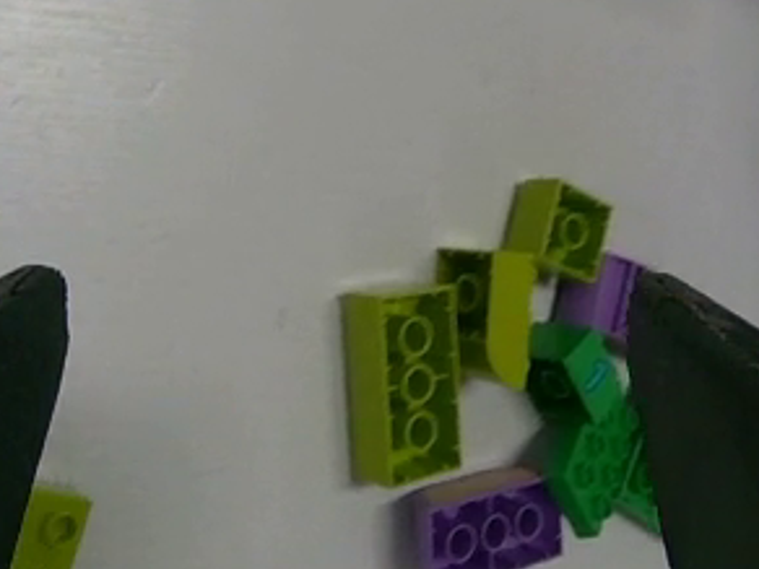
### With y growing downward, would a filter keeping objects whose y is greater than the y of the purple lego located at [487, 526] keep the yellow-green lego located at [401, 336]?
no

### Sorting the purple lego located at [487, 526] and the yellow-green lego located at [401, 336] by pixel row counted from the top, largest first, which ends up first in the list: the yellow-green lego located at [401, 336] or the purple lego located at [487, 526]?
the purple lego

